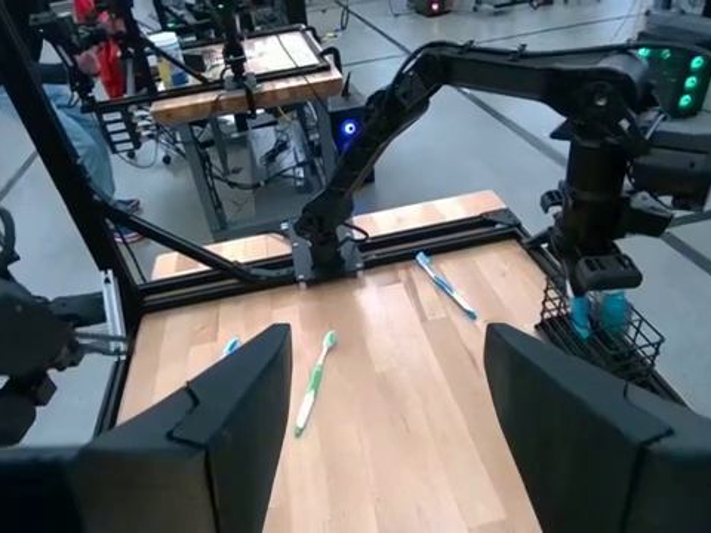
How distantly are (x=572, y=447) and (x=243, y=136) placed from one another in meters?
3.429

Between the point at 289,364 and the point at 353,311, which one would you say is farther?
the point at 353,311

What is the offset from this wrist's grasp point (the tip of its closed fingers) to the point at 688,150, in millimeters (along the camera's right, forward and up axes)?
(296, 331, 124)

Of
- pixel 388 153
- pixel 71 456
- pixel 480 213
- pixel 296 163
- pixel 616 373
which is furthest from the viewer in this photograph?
pixel 388 153

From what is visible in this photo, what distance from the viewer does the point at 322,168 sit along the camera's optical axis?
242.7 cm

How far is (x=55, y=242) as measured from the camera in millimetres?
2747

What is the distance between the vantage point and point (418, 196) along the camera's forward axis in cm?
277.8

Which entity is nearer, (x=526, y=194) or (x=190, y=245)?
(x=190, y=245)

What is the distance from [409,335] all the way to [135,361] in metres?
0.445

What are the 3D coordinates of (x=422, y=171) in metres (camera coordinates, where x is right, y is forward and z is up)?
(0.423, 3.028, 0.603)

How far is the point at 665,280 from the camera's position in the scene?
203.1 centimetres

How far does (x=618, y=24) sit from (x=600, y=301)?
5651 millimetres

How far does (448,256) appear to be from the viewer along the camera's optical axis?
0.907 m

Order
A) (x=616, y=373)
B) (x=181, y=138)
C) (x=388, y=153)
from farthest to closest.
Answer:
1. (x=388, y=153)
2. (x=181, y=138)
3. (x=616, y=373)

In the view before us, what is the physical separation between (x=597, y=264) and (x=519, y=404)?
0.472 metres

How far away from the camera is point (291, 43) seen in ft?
7.839

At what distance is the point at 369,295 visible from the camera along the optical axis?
844 mm

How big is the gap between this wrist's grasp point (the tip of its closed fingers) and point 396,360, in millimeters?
625

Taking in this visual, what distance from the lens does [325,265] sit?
885mm

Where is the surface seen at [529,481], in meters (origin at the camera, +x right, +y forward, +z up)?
(0.032, 0.088, -0.039)

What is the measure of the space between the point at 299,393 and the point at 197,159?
155.1 cm

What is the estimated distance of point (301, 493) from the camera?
22.41 inches

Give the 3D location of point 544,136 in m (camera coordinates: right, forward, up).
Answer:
(1.276, 3.246, 0.877)

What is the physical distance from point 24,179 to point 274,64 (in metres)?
2.589

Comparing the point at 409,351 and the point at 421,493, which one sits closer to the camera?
the point at 421,493

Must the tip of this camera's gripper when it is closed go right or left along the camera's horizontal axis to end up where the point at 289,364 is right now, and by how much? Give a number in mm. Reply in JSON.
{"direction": "left", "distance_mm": 22}

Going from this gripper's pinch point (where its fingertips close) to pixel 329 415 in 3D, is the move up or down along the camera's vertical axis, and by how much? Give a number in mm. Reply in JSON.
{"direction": "down", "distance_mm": 185}
